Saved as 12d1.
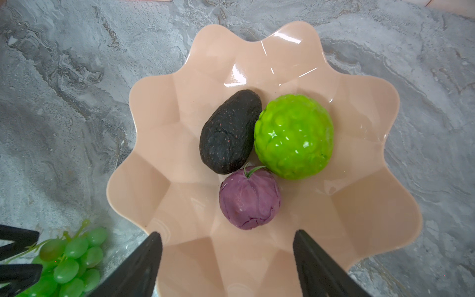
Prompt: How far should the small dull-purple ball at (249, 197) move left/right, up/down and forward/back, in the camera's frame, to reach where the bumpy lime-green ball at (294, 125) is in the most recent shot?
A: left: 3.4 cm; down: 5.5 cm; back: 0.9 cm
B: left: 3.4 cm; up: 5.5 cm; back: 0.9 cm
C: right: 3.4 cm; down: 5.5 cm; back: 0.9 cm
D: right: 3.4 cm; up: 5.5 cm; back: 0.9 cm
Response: D

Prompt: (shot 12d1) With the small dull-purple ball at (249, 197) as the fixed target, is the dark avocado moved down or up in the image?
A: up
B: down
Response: B

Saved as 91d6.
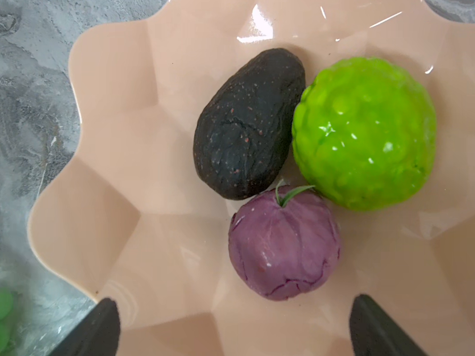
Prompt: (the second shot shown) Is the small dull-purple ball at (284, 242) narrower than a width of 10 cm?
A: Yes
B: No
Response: A

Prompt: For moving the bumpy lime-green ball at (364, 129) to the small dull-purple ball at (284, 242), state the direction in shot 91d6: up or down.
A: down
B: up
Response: A

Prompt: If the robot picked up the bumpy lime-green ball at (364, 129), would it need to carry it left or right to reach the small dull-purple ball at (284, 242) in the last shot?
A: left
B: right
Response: A

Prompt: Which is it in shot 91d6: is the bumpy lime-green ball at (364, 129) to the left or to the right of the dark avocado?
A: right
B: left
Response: A

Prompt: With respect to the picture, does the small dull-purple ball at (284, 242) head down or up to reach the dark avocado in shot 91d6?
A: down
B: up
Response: B

